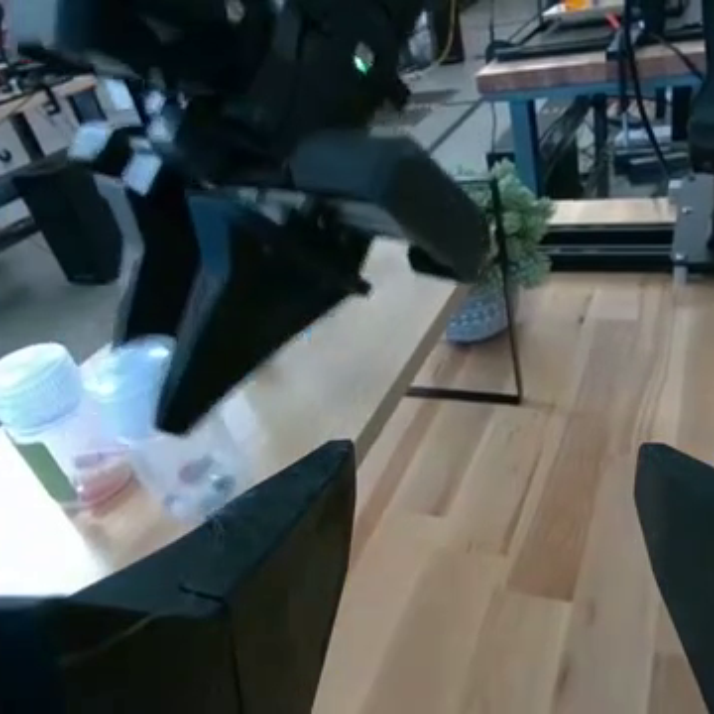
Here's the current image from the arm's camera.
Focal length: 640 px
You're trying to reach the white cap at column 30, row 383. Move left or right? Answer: Left
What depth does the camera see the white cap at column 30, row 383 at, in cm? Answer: Approximately 23.3 cm
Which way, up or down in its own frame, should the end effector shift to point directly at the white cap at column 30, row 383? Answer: Down
